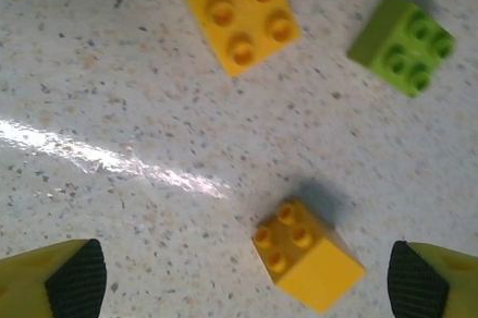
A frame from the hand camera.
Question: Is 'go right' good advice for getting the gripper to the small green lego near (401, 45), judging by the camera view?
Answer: Yes

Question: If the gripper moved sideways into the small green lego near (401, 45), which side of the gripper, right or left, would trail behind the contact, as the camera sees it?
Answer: Left

